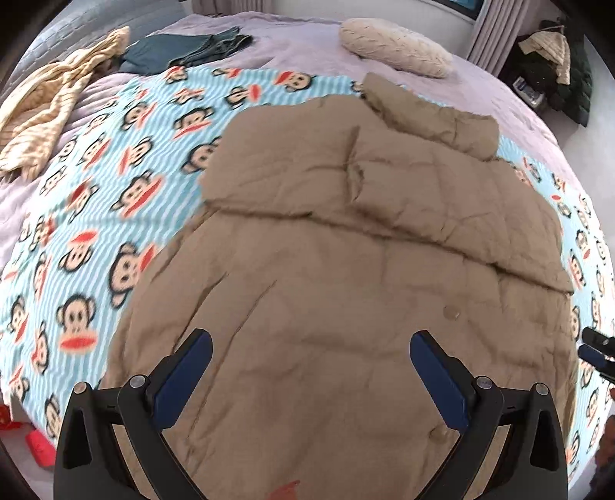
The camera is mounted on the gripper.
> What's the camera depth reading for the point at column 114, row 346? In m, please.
roughly 0.143 meters
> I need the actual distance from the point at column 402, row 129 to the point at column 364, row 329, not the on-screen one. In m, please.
roughly 0.268 meters
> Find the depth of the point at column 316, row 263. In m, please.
roughly 0.194 meters
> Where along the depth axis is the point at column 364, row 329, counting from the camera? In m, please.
roughly 0.162 meters
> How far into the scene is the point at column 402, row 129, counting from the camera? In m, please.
roughly 0.270 meters
